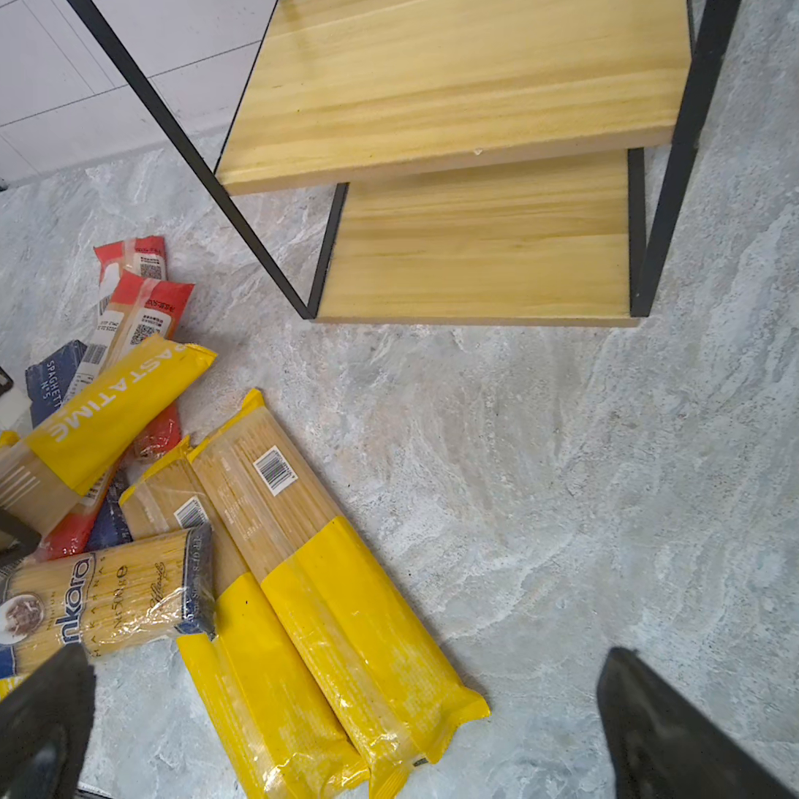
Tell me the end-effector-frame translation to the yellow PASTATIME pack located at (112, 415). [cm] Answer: Left 22.5 cm / down 13.9 cm / forward 33.3 cm
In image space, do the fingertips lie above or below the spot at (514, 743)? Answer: Above
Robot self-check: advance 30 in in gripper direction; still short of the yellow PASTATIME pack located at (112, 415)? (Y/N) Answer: N
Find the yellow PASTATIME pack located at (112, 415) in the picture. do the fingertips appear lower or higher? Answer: Lower
